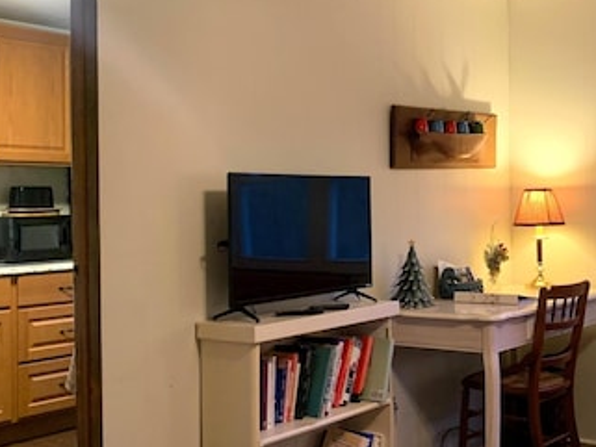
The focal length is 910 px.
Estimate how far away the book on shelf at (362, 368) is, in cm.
350.6
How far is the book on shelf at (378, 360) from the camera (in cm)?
351.8
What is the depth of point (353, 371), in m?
3.443
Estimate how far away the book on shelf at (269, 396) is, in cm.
310.5
